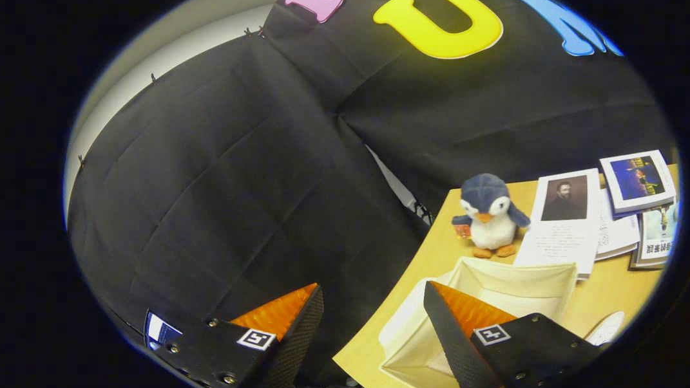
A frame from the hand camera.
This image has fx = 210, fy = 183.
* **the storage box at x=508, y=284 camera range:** 24.0 cm.
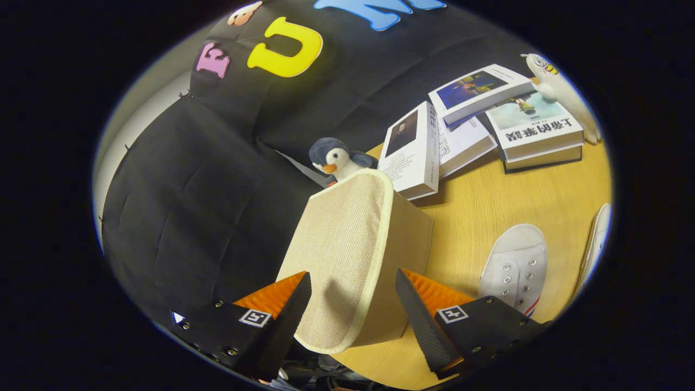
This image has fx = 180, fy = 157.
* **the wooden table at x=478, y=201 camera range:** 24.0 cm.
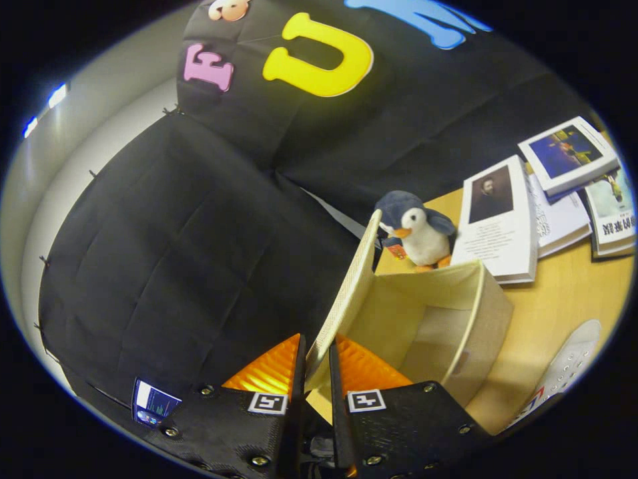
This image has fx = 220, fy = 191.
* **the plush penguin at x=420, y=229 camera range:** 40.2 cm.
